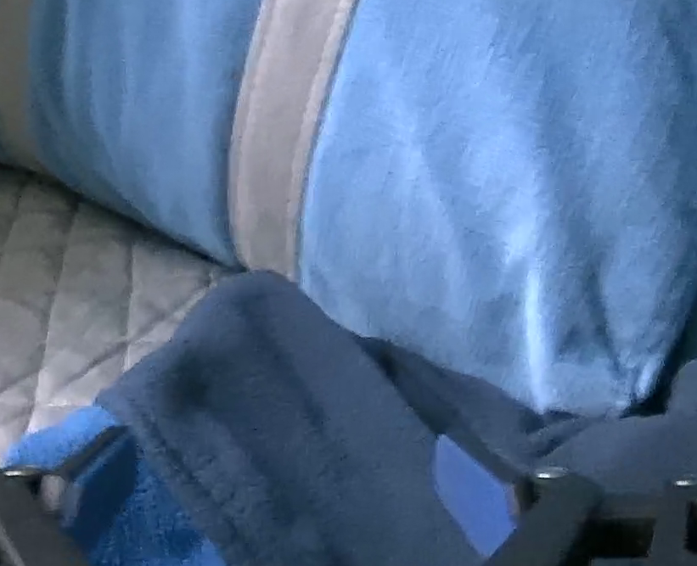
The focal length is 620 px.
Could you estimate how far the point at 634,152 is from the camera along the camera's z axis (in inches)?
8.46

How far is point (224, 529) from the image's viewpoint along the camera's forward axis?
161 millimetres

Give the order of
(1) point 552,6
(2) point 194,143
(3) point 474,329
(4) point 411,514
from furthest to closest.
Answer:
1. (2) point 194,143
2. (3) point 474,329
3. (1) point 552,6
4. (4) point 411,514

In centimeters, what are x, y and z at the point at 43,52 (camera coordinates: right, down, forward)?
(-17.9, -14.0, 32.7)

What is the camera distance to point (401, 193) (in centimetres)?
25.7

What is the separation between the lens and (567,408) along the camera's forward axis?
24.3 cm

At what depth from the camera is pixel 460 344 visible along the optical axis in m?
0.262

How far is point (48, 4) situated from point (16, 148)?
107 mm

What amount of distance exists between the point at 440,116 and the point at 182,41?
0.446ft

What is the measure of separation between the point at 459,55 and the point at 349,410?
0.461ft

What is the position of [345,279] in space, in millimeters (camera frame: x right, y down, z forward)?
(-1, -2, 284)

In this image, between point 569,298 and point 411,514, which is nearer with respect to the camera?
point 411,514

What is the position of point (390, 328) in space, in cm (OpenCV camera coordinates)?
(1.9, 2.0, 27.9)

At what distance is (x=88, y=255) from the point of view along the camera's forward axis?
0.365 m

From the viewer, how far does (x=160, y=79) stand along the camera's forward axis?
298 millimetres

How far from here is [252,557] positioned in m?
0.161

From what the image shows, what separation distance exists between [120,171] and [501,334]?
225 mm

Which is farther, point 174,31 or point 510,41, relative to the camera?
point 174,31

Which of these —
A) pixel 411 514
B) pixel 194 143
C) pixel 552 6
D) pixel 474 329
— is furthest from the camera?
pixel 194 143

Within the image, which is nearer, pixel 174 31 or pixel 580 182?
pixel 580 182

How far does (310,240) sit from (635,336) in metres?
0.148

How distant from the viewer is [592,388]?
240mm

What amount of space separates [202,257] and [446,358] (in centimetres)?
17.0
